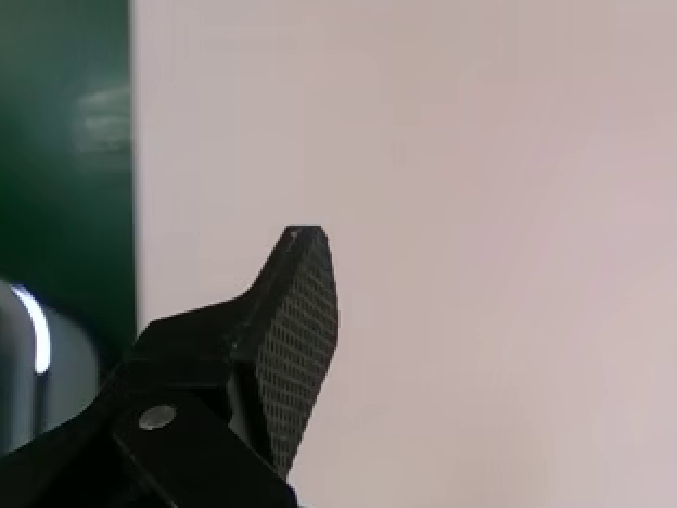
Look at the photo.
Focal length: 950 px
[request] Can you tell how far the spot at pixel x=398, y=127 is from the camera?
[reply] Roughly 0.388 m
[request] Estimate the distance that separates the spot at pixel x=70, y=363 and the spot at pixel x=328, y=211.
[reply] Roughly 0.631 m
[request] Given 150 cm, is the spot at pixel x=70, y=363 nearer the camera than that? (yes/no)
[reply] Yes
